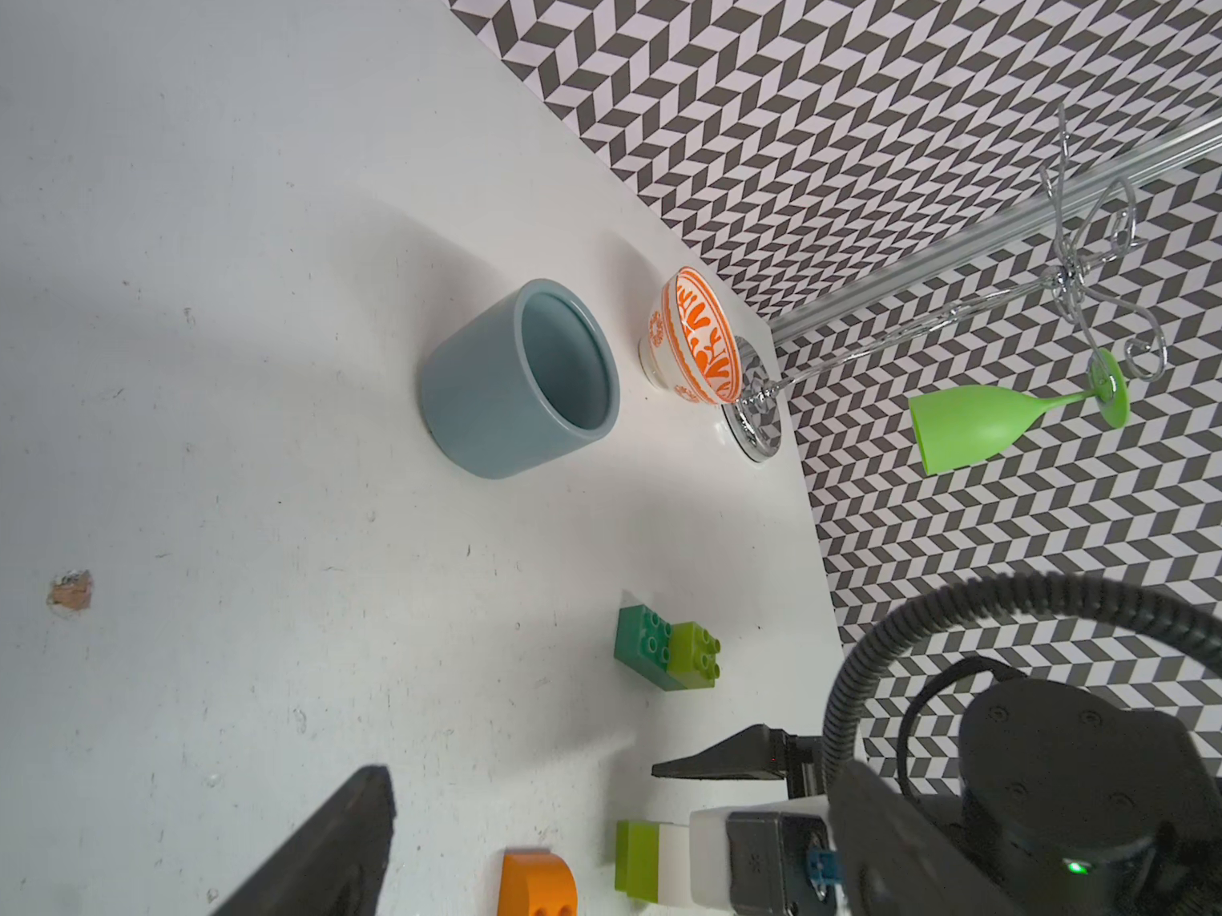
* **depth of the grey-blue cup:** 23.6 cm
* **3D dist the patterned orange-and-white bowl near [686, 363] to the grey-blue cup near [520, 380]:** 23.1 cm
* **depth to the patterned orange-and-white bowl:** 43.4 cm
